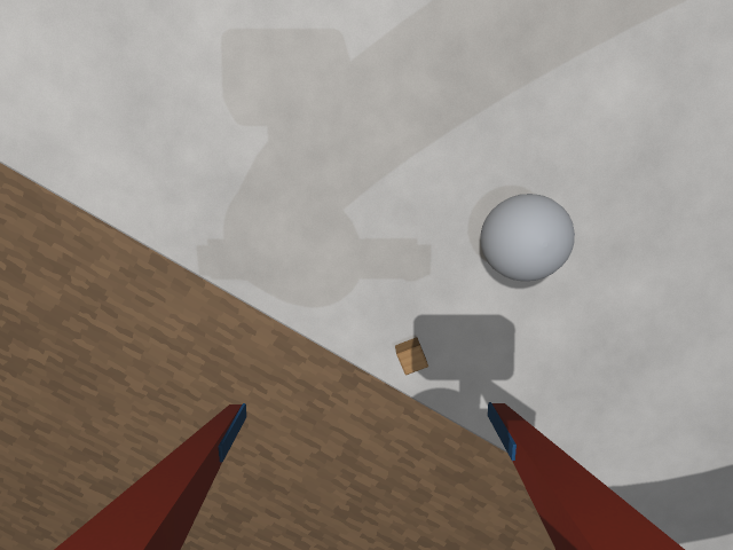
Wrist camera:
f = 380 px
Query: Which is closest to the camera between the ball at [527, 237] and the cube at [411, 355]?
Result: The ball.
Query: The spot at [654, 179] from the cube at [411, 355], distance?
Result: About 21.2 cm.
Query: Give me the depth of the spot at [150, 46].
Result: About 25.1 cm.
Query: Camera distance of the spot at [654, 179]?
Result: About 26.9 cm.
Query: How much distance separates the camera from the spot at [674, 229]?
Result: About 27.7 cm.
Query: The spot at [583, 221] — depth?
Result: About 27.5 cm.
Query: Estimate depth: the spot at [317, 348].
Result: About 96.6 cm.
Query: What's the distance from my viewpoint to the spot at [459, 136]?
Result: About 26.3 cm.
